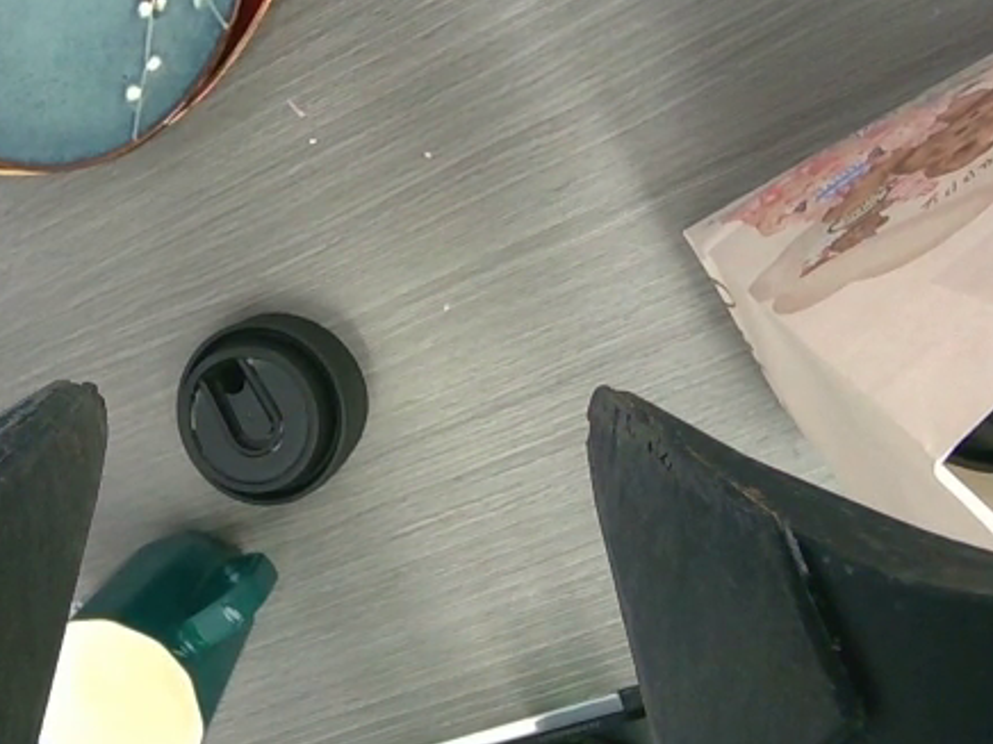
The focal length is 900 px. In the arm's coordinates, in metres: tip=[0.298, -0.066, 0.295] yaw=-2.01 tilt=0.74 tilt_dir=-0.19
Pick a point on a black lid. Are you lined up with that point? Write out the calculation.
Black lid: at (274, 392)
Spot straight below the gripper: (480, 232)
Offset right in the image ≈ -0.089 m
Offset up in the image ≈ -0.072 m
Image right, in the arm's axes = (cos(yaw), sin(yaw)) = (cos(-2.01), sin(-2.01)) = (-0.425, -0.905)
Image up, in the arm's axes = (-sin(yaw), cos(yaw)) = (0.905, -0.425)
Move = offset right * image right + offset up * image up = -0.089 * (-0.425, -0.905) + (-0.072) * (0.905, -0.425) = (-0.027, 0.111) m
Goal = tip + move = (0.298, -0.066) + (-0.027, 0.111) = (0.271, 0.045) m
Distance to move = sqrt((-0.027)^2 + 0.111^2) = 0.114 m
Lined up (within 0.02 m)? 0.114 >= 0.02, so no
